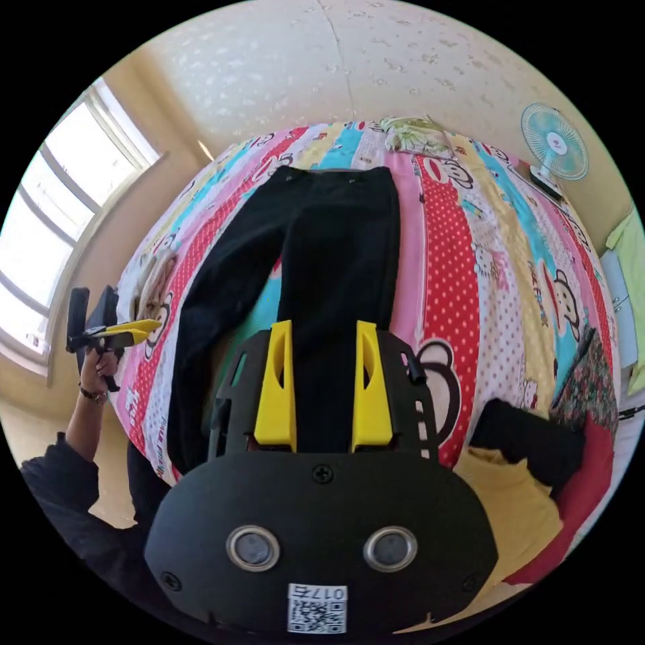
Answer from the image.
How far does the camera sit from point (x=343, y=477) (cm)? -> About 4.3 centimeters.
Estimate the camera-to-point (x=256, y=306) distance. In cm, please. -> About 35.2 centimeters.
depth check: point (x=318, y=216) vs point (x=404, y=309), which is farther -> Point (x=318, y=216).
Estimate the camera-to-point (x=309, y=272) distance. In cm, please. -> About 32.0 centimeters.
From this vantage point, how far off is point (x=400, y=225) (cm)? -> About 33.9 centimeters.
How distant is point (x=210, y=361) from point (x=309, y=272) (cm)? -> About 25.5 centimeters.
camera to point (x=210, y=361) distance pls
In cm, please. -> About 32.5 centimeters.
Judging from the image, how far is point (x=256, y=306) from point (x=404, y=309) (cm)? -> About 27.1 centimeters.
